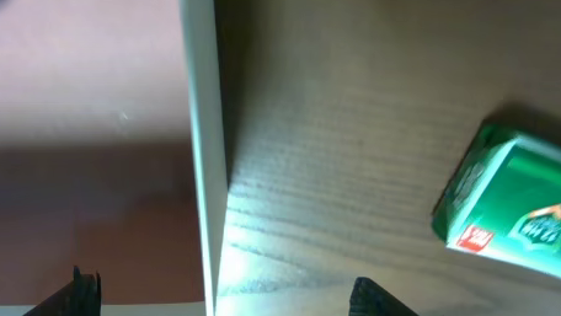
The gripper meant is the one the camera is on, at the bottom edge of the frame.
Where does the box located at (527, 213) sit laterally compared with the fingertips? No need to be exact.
0.13 meters to the right
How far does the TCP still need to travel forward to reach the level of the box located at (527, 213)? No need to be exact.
around 0.07 meters
